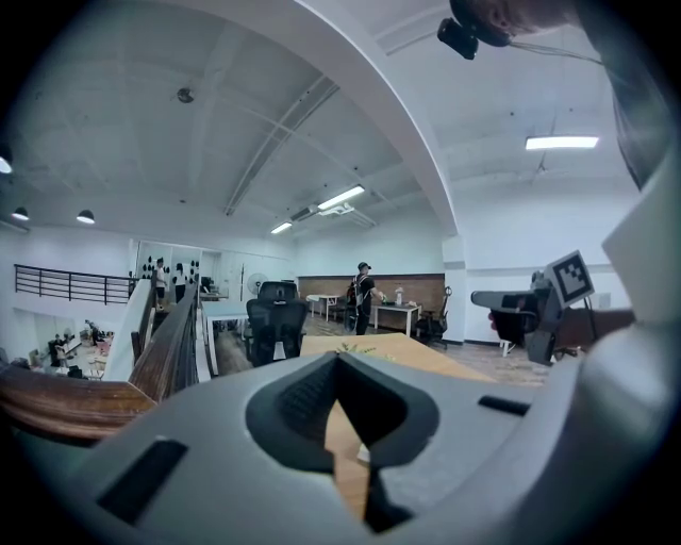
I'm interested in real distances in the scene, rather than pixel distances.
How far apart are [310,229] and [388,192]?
3.078 metres

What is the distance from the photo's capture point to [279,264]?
17.870 ft

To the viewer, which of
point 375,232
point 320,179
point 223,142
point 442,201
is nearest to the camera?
point 442,201

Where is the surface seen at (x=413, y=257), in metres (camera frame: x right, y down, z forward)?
(1.702, -0.376, 3.579)

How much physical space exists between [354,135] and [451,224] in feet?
6.713

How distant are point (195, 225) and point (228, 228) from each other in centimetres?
102.7

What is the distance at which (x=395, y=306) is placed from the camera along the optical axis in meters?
3.110

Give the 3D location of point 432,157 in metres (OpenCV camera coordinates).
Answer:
(0.733, -0.930, 1.019)

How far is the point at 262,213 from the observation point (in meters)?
4.861

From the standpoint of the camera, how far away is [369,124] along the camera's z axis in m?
1.783

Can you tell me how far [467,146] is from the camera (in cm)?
175.2

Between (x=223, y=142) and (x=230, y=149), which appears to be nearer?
(x=223, y=142)

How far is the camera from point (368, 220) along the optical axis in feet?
13.005

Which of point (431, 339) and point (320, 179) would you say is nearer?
point (431, 339)

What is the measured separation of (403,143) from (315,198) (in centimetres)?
346.4

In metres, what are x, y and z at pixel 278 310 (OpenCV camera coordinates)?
(-0.496, 0.296, 1.213)

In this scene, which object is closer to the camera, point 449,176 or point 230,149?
point 230,149

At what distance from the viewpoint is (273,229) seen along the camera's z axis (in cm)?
467.0

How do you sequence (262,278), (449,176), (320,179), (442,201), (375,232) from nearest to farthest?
(442,201), (449,176), (320,179), (375,232), (262,278)

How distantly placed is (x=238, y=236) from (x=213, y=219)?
97.6cm

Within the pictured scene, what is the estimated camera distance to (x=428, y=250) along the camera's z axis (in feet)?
11.028

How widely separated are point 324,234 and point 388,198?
2.557 metres

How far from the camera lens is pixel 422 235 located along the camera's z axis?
344.2 cm
